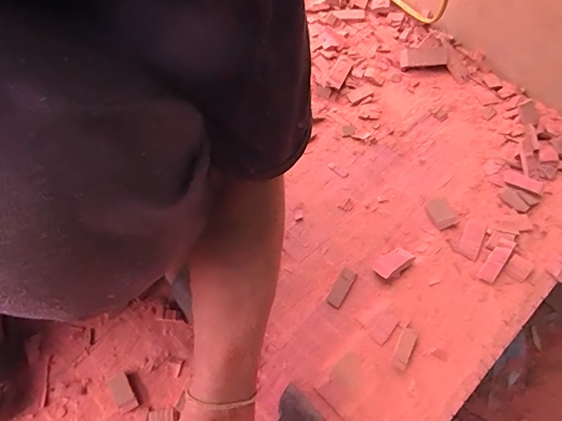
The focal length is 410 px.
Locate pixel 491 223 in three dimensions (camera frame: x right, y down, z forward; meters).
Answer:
(0.280, 0.017, 0.542)

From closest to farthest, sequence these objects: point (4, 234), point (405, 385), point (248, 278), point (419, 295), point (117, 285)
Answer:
point (4, 234) → point (117, 285) → point (248, 278) → point (405, 385) → point (419, 295)

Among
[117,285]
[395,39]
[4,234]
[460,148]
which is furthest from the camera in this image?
[395,39]

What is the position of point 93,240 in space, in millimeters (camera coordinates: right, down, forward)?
(-62, 10, 135)

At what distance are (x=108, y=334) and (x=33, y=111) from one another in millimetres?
432

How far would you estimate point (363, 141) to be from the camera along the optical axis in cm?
61.5

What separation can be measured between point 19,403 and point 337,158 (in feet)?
1.632

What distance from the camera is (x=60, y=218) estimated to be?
0.125 meters

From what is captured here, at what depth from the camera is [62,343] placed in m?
0.484

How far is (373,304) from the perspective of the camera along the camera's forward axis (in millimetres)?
506

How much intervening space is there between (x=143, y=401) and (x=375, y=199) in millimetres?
385

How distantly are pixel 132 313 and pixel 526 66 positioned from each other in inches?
26.31

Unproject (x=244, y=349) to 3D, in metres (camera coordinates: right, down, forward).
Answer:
(-0.027, 0.104, 0.308)

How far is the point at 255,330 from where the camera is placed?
314mm

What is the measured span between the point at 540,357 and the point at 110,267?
1.682 m

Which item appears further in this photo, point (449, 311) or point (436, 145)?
point (436, 145)

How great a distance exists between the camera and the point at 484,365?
47.6 centimetres

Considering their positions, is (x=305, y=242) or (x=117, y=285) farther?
(x=305, y=242)

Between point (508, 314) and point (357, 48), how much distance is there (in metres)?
0.478

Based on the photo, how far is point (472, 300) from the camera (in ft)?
1.665

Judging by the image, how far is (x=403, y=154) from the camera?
2.000ft

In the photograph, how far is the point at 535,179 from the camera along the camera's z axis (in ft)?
1.907

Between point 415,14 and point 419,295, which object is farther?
point 415,14
